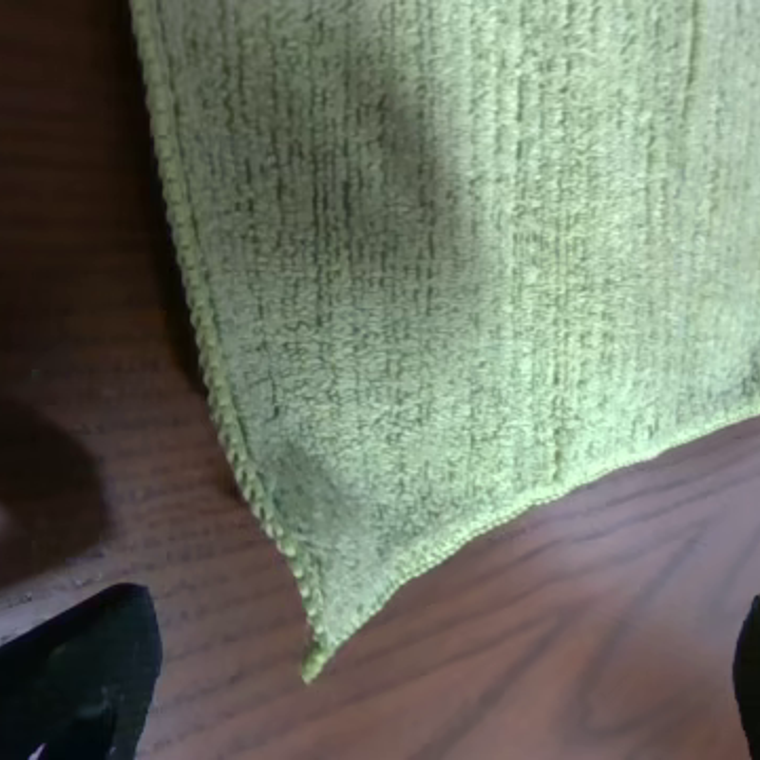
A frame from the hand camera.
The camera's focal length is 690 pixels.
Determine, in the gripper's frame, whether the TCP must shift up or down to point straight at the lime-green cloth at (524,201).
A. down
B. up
B
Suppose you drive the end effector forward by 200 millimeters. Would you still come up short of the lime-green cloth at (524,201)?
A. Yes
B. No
B
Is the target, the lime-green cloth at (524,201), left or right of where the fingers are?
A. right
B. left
A
